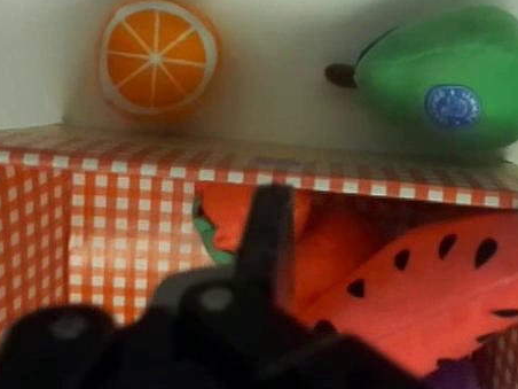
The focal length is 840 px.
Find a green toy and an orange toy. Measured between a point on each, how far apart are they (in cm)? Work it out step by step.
Green toy: pixel (460, 75), depth ≈ 34.1 cm
Orange toy: pixel (157, 60), depth ≈ 35.5 cm
Difference across the image ≈ 12.6 cm
Depth difference = 35.5 - 34.1 = 1.4 cm
Distance = √(difference across the image² + depth difference²) = √(12.6² + 1.4²) = 12.7 cm
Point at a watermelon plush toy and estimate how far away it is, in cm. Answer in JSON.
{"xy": [460, 266], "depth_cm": 31.0}
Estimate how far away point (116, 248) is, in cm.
41.9
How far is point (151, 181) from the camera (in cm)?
41.0
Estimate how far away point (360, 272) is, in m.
0.343
